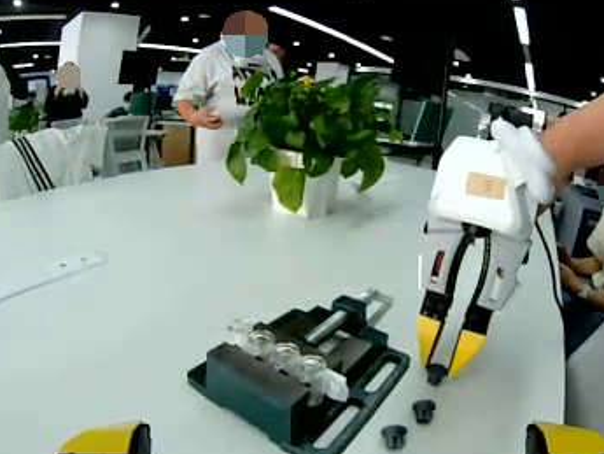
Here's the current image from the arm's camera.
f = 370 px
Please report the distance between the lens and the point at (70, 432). Its depth is about 20.2 cm.
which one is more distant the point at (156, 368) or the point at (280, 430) The point at (156, 368), I'd say.
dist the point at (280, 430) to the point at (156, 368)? My estimate is 13.5 cm.
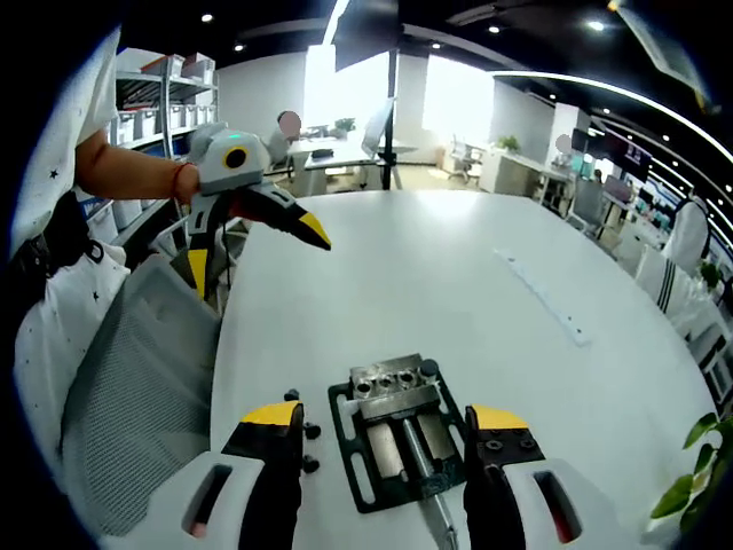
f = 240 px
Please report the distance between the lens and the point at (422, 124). Its depth is about 376.5 cm.
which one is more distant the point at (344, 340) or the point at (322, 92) The point at (322, 92), I'd say.
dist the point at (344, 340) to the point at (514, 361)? My estimate is 24.4 cm.
